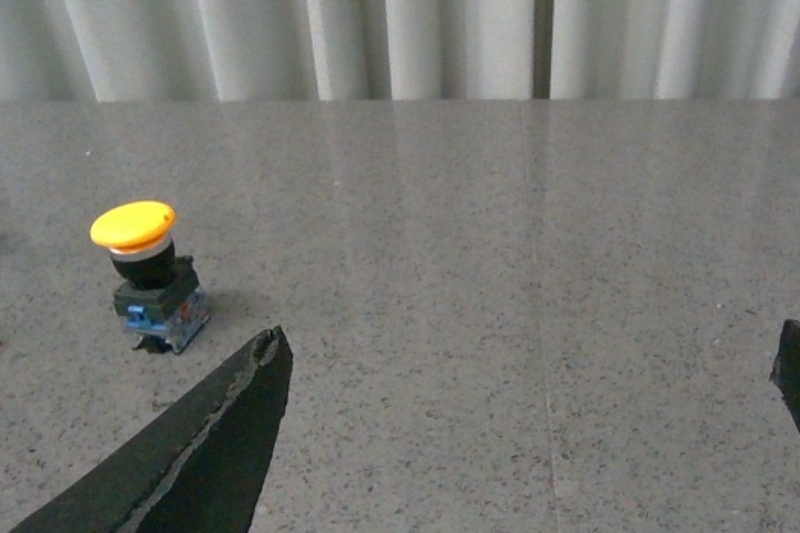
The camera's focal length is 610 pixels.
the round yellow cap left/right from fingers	left 7in
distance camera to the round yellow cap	11in
